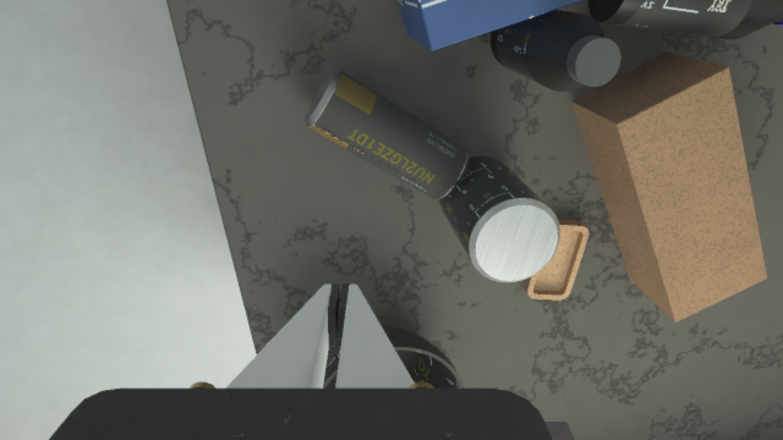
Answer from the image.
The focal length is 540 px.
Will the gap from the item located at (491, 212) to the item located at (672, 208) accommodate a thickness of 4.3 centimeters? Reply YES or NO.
YES
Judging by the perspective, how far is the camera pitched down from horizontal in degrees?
64
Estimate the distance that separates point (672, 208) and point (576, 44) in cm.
19.7
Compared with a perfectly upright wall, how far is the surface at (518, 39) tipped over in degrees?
0
